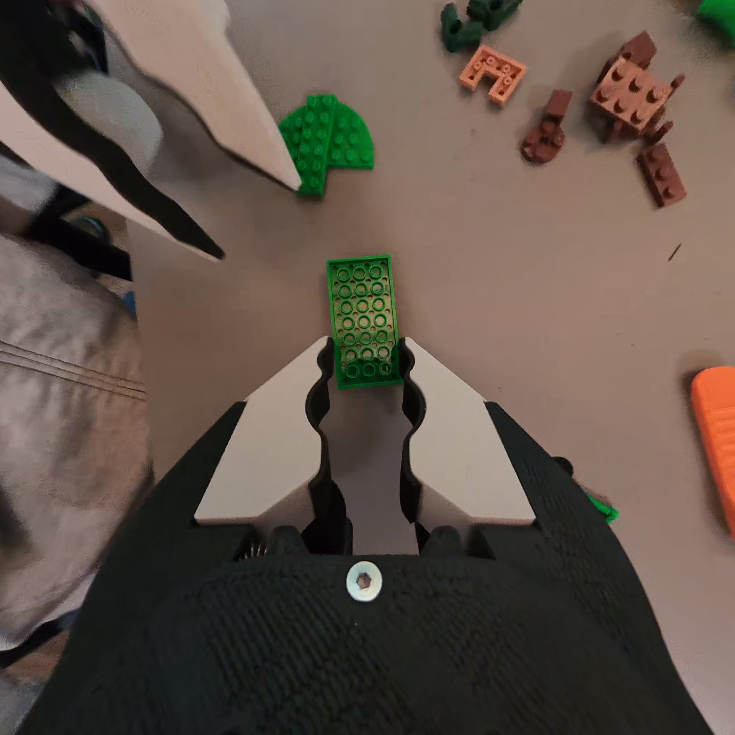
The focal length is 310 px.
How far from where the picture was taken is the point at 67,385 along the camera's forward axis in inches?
9.66

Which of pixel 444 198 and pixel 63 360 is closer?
pixel 444 198

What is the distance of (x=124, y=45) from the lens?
0.081 metres

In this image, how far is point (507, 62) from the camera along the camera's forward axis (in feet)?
0.448

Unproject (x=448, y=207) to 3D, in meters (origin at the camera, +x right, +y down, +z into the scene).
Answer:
(0.039, -0.078, 0.149)

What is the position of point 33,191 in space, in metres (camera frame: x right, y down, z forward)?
(-0.273, -0.144, 0.252)

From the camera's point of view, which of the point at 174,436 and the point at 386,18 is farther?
the point at 174,436

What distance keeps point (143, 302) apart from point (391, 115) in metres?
0.185

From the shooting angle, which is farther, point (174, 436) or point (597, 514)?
point (174, 436)

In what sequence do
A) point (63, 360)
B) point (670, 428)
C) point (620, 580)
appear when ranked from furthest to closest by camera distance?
1. point (63, 360)
2. point (670, 428)
3. point (620, 580)

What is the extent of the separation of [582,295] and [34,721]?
0.605 ft

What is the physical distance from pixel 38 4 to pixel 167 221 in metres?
0.077

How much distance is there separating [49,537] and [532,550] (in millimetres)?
342

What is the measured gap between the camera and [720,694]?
0.407 ft

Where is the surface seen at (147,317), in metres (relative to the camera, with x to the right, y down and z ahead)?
(-0.143, -0.033, 0.200)

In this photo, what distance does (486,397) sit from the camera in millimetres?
147

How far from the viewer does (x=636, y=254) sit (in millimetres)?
130

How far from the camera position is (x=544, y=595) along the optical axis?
0.048 meters

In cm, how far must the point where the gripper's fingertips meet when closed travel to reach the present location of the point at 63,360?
25.7

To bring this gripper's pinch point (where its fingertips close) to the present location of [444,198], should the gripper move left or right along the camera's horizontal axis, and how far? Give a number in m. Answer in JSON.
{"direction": "right", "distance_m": 0.038}

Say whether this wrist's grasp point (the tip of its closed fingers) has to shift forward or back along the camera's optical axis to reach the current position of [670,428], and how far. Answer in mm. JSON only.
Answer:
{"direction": "back", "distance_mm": 26}

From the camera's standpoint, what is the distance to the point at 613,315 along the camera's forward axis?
132 mm

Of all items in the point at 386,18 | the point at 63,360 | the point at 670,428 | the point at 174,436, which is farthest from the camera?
the point at 63,360

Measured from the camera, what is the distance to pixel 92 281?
0.277 meters

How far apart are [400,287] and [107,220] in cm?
147.9

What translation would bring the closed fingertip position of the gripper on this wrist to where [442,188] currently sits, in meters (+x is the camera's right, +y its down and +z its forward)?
(0.037, -0.073, -0.003)

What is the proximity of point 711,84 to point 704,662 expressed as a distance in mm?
232
